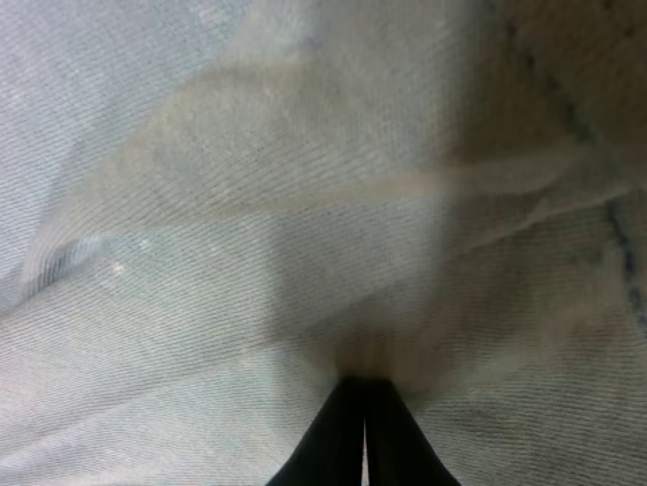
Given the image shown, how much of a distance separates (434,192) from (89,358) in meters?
0.087

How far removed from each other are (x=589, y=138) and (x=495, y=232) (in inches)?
0.79

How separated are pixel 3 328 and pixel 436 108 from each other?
0.111 meters

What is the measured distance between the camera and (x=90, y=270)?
0.097m

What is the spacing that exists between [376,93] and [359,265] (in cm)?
3.0

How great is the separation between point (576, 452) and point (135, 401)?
99mm

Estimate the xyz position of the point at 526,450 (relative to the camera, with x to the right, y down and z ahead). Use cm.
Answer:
(4.2, 4.3, 8.6)

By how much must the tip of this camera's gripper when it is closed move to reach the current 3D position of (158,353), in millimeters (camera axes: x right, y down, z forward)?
(-45, -10, 5)

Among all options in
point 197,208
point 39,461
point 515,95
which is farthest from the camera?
point 39,461

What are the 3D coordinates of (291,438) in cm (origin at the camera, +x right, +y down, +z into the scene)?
(-0.7, 4.5, 10.1)

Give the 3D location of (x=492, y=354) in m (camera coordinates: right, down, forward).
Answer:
(0.032, 0.021, 0.080)

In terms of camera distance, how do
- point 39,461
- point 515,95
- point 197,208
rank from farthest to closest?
point 39,461, point 197,208, point 515,95

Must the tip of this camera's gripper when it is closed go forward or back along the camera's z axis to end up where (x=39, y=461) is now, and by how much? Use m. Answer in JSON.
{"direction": "forward", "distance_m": 0.033}

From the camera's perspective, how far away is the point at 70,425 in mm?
117

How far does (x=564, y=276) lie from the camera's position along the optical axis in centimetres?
7.0

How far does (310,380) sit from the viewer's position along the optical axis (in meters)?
0.094

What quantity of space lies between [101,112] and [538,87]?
74 millimetres

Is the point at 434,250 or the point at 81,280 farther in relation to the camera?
the point at 81,280

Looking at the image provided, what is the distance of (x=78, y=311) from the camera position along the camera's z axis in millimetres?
101

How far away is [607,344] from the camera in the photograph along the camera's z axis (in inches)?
2.89

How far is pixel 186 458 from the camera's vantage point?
0.112 m

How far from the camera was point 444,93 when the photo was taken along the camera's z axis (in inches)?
2.50

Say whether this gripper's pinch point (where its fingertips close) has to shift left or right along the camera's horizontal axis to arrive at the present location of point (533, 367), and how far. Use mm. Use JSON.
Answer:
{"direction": "right", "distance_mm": 32}

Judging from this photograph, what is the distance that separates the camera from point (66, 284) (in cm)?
10.0

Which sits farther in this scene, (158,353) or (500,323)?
(158,353)

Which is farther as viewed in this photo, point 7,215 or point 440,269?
point 7,215

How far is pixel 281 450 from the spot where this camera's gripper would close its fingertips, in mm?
24
